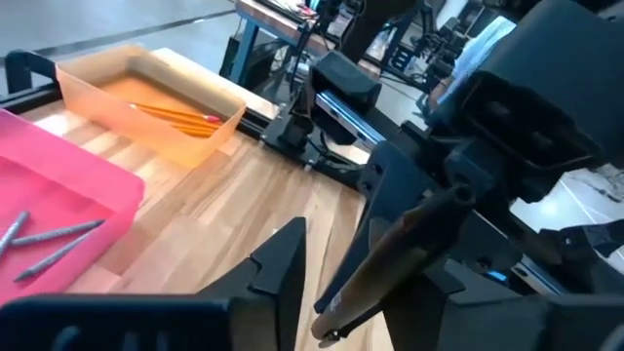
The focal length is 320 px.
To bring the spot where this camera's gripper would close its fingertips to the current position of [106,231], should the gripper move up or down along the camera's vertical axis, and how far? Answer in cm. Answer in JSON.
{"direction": "down", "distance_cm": 3.9}

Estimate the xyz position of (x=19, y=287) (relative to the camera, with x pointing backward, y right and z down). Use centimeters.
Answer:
(-30.9, -29.1, 10.7)

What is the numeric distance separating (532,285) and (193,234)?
396 millimetres

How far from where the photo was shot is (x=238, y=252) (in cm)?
44.5

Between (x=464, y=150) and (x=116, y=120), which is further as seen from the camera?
(x=116, y=120)

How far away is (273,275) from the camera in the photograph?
0.065 meters

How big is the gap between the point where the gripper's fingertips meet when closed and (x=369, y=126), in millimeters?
81

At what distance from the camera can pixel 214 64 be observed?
9.475 feet

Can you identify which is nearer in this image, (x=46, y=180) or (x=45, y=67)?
(x=46, y=180)

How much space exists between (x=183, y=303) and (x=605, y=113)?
13.9 cm

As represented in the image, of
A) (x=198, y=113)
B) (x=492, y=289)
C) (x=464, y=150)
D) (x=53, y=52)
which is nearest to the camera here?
(x=492, y=289)

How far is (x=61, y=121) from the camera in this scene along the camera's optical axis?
19.14 inches

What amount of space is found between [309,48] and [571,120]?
169.6cm

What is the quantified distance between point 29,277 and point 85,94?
0.956 ft

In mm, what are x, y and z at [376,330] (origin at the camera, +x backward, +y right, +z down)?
(-442, 88, 213)

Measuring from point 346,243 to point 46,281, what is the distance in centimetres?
40.1

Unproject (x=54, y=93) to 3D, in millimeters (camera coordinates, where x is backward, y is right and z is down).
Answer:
(-505, -421, -138)

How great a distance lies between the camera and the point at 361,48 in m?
0.659

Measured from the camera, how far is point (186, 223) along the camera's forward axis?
1.461ft

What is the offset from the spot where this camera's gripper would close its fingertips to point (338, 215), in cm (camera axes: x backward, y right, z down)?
(-48.9, 3.6, 5.2)

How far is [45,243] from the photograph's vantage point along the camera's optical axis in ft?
1.139

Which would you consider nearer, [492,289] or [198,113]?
[492,289]

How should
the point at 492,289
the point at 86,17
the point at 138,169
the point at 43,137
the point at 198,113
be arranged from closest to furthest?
the point at 492,289
the point at 43,137
the point at 138,169
the point at 198,113
the point at 86,17

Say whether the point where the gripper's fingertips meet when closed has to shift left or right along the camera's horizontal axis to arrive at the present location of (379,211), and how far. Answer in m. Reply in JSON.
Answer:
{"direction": "right", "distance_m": 0.021}

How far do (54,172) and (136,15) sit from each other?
3.328 metres

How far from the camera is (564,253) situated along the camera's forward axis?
0.150 meters

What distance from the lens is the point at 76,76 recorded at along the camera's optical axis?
0.509 meters
